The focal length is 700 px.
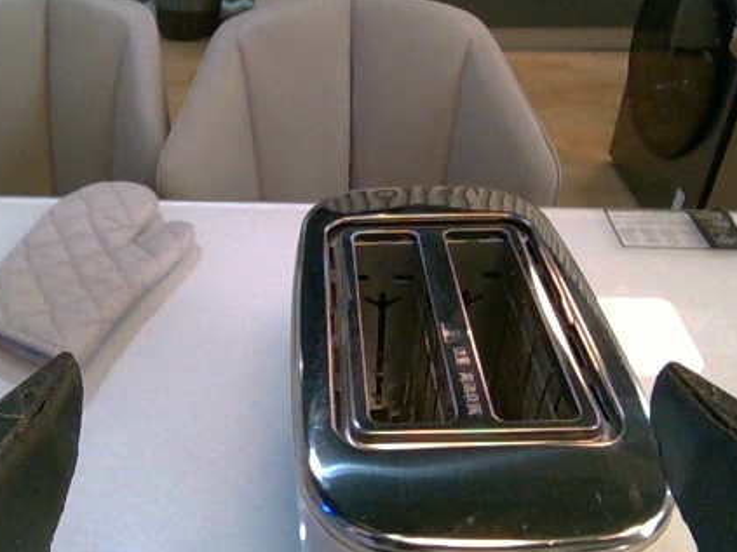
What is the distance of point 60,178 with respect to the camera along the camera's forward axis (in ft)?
3.278

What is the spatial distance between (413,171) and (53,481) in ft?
2.887

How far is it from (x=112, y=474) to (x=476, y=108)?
629 millimetres

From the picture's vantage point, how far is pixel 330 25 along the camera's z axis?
0.889 meters

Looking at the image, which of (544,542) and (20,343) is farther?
(20,343)

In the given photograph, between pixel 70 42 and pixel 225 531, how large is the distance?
0.741 metres

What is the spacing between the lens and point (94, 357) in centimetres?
58.1

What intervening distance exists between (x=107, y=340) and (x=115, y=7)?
53.1 centimetres

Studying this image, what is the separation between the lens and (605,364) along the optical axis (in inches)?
13.02

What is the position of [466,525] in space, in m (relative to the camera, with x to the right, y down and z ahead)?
(0.035, 0.091, 0.264)

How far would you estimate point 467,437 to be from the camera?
0.291 metres

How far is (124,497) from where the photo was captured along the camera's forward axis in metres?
0.478

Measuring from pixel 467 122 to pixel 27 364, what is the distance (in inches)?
23.77

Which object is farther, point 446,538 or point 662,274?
point 662,274

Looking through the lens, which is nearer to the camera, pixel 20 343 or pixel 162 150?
pixel 20 343

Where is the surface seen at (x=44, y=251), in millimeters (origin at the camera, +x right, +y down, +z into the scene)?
(-313, -23, 646)

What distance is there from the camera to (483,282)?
0.435 metres

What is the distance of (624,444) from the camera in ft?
0.954

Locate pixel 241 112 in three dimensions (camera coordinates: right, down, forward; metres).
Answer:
(-0.164, -0.211, 0.872)

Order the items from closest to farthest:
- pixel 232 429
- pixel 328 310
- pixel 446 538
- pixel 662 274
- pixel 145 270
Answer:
pixel 446 538
pixel 328 310
pixel 232 429
pixel 145 270
pixel 662 274

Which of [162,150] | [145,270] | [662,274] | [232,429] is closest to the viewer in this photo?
[232,429]

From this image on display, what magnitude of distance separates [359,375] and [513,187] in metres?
0.608

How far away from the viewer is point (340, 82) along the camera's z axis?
2.977 ft
